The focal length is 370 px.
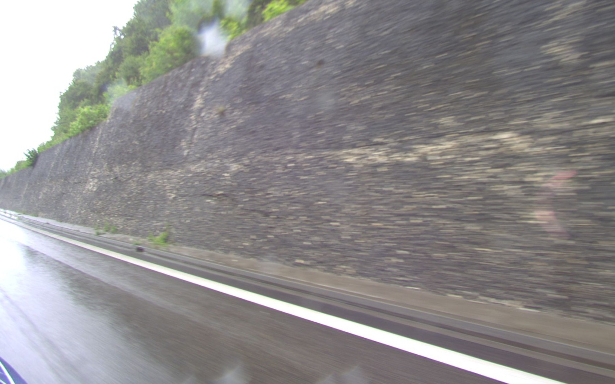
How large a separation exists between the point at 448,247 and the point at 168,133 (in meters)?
10.5

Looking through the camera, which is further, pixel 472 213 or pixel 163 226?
pixel 163 226

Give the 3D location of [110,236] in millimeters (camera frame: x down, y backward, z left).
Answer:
(1525, -12970, 6967)

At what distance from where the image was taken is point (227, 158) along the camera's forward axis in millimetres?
9521

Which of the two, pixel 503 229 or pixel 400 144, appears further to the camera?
pixel 400 144

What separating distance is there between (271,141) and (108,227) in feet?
29.8

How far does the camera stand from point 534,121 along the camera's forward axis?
4.81m

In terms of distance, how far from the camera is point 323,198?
274 inches

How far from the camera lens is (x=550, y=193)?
4.47 metres

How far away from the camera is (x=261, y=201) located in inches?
317

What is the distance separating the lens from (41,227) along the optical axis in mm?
18784

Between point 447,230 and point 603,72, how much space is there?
2553 mm

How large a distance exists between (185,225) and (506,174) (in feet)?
26.1

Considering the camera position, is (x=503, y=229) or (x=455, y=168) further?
(x=455, y=168)

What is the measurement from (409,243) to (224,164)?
5.63m

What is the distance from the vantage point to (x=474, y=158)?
534 centimetres

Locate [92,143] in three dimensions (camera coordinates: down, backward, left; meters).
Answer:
(-2.52, -19.45, 11.41)

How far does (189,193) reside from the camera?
34.3 ft

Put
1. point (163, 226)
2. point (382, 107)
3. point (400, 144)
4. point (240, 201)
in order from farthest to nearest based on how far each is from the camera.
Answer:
point (163, 226) → point (240, 201) → point (382, 107) → point (400, 144)

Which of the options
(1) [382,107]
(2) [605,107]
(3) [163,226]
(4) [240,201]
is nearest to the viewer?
(2) [605,107]

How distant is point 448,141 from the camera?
551 centimetres

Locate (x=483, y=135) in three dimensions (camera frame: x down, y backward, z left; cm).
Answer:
(-76, -517, -243)

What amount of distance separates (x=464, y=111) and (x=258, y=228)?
4.58m
